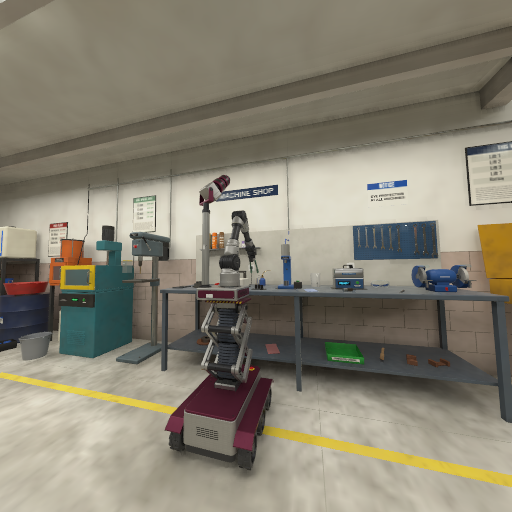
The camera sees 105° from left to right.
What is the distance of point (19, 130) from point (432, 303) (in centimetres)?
541.5

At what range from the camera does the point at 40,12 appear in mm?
1385

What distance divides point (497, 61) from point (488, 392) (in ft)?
9.59

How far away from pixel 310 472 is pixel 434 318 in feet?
6.41

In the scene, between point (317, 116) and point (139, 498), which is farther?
point (317, 116)

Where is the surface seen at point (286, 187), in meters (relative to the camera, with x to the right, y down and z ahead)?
(0.397, -0.892, 2.544)

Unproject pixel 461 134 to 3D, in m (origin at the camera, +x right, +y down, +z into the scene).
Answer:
(2.188, -1.293, 2.079)

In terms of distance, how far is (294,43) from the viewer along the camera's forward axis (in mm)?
1600

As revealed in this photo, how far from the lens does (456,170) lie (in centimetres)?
207.3

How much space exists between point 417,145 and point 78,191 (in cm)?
520.7

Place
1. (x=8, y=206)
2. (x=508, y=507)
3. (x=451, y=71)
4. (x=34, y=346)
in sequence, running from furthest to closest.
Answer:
(x=8, y=206) > (x=34, y=346) > (x=451, y=71) > (x=508, y=507)

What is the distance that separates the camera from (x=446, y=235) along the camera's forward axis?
2066mm

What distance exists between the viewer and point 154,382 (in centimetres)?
186.5

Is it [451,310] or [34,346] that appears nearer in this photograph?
[451,310]

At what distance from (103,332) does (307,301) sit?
8.601 ft

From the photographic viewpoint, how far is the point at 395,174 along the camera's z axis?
222.2 cm

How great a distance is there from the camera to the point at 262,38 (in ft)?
5.12

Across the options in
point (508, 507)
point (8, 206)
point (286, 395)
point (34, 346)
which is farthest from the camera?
point (8, 206)

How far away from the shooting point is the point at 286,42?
1.59 meters

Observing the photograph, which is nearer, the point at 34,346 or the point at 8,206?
the point at 34,346

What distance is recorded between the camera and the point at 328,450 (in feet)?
3.78

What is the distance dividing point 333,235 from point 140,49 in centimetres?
249.9

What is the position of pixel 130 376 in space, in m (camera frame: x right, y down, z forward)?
(-1.270, 1.219, 1.976)
